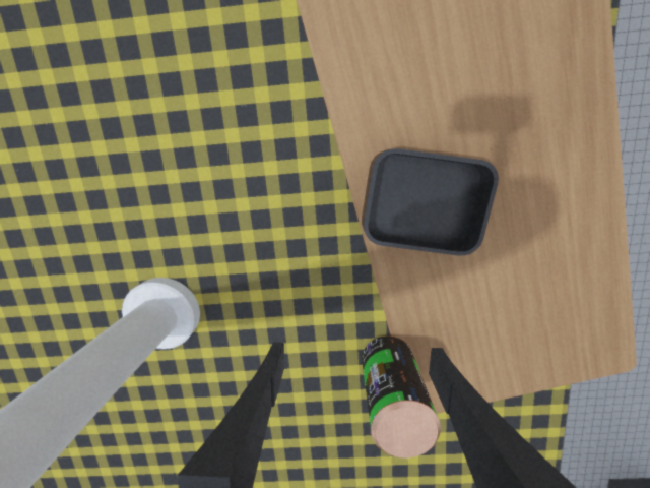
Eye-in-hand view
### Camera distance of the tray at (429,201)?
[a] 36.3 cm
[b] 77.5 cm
a

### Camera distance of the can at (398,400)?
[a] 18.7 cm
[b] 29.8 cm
b

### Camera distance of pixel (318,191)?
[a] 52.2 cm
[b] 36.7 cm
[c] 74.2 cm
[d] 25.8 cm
b

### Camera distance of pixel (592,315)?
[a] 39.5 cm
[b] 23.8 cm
a

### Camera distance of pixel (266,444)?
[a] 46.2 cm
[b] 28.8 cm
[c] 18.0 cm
a

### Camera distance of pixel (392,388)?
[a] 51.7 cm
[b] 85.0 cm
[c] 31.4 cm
c

